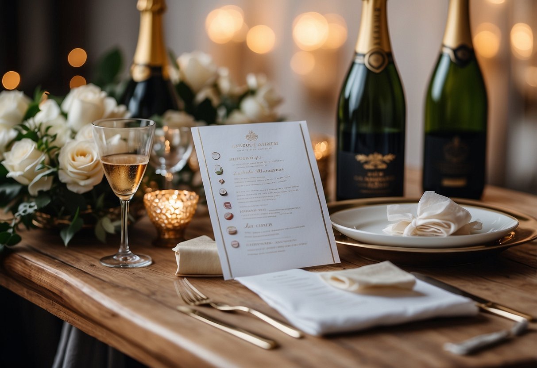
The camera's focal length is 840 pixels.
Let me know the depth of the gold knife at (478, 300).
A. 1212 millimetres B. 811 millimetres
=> B.
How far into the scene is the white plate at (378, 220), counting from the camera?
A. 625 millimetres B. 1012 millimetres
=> B.
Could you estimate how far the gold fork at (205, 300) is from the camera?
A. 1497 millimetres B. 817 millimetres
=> B.
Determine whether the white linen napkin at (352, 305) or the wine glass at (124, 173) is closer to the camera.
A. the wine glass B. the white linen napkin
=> B.
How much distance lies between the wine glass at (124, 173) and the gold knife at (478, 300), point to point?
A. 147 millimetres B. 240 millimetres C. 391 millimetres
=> C.
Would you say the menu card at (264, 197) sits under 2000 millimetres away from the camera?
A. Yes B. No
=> A.
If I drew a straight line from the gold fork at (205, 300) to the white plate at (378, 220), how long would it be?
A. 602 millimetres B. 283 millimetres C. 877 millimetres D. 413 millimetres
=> B.
